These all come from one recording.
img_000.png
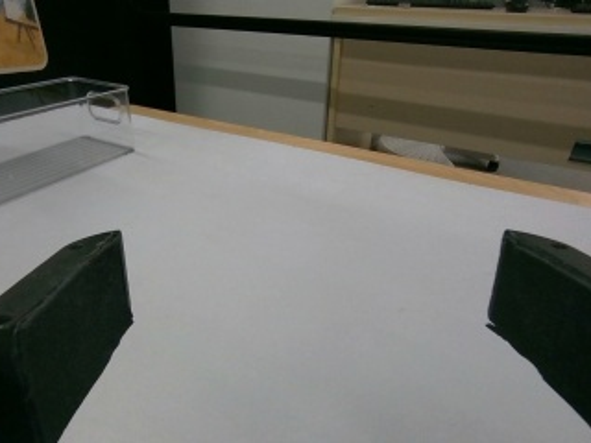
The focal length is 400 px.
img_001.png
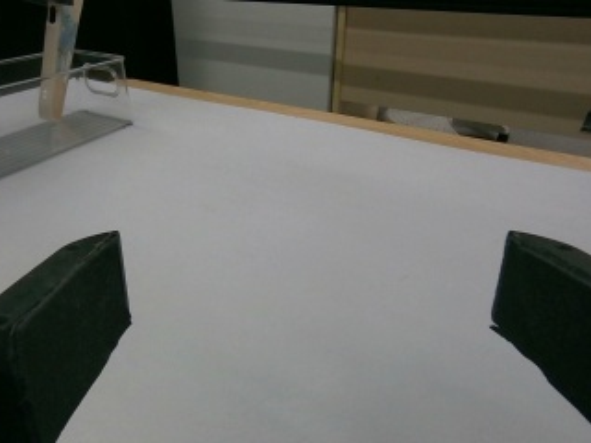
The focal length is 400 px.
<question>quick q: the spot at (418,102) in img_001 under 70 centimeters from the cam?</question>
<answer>Nope.</answer>
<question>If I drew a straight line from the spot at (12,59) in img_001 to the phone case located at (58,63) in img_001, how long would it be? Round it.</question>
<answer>5 centimeters.</answer>
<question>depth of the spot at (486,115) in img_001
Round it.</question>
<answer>137 centimeters.</answer>
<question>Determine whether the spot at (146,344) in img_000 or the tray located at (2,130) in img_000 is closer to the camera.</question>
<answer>The spot at (146,344) in img_000.</answer>
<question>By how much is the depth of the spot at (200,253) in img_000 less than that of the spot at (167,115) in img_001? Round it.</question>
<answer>19 centimeters.</answer>
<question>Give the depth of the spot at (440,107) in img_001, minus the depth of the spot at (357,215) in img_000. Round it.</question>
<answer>107 centimeters.</answer>
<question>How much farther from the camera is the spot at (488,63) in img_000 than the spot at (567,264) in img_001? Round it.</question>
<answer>119 centimeters.</answer>
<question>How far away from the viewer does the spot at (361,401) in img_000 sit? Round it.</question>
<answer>19 centimeters.</answer>
